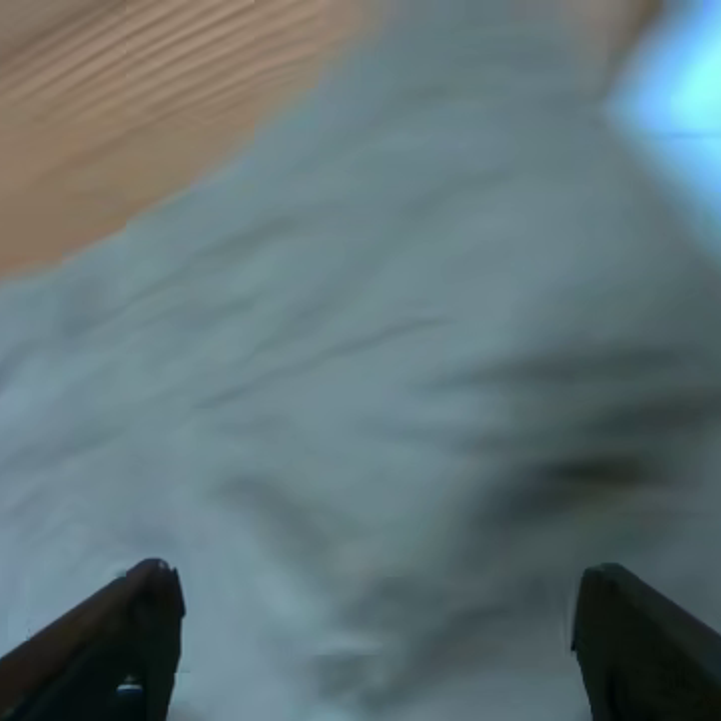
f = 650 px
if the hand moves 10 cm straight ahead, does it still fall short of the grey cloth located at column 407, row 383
Yes.
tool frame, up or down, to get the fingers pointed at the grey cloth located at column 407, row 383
Go down.
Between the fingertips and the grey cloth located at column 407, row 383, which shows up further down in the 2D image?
In the 2D image, the fingertips appear further down.
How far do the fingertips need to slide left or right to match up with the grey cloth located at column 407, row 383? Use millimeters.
Something like 14 mm right.
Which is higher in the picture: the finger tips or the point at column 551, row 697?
In the picture, the finger tips appear higher than the point at column 551, row 697.
